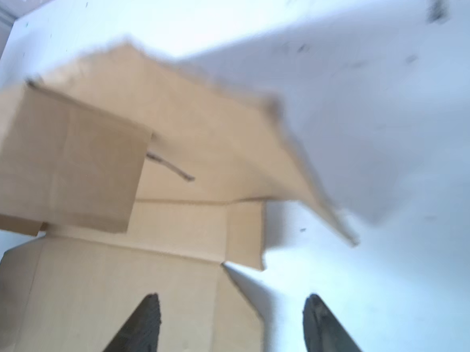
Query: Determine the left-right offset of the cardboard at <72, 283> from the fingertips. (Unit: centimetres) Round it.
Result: Roughly 17 cm left.
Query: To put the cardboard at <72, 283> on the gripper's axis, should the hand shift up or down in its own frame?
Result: It's down.
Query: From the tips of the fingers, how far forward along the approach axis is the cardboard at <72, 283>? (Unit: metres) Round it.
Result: About 0.14 m.
